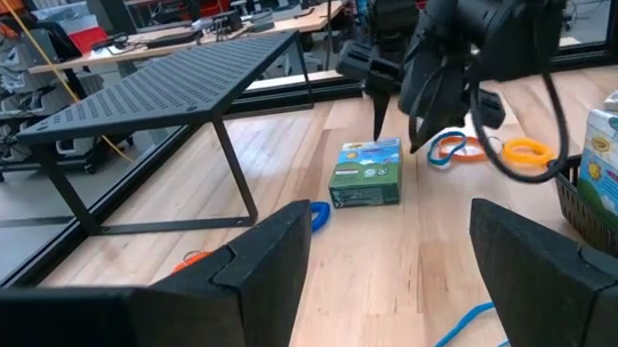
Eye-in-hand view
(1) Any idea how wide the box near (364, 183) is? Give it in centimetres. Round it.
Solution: The width across the box near (364, 183) works out to 7 centimetres.
